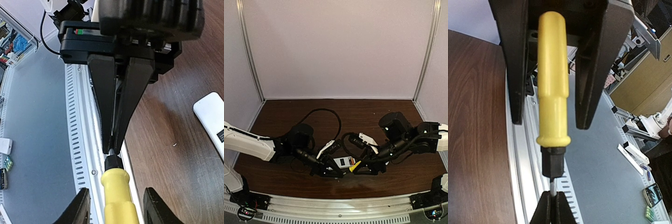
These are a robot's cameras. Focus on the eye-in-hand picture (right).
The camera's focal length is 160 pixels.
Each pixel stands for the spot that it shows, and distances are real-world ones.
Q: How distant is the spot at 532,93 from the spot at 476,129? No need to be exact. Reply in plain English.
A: Around 19 cm.
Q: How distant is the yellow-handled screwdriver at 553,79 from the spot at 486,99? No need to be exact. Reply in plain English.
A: Around 28 cm.
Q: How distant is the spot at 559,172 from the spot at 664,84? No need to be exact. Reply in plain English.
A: Around 274 cm.
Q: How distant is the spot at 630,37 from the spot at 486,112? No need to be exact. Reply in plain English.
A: Around 72 cm.
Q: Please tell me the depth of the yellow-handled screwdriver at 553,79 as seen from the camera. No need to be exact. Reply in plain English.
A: 8 cm, roughly.
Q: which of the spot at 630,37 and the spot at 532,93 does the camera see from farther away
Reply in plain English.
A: Probably the spot at 630,37.
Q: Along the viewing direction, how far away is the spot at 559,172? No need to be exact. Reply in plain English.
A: 8 cm.
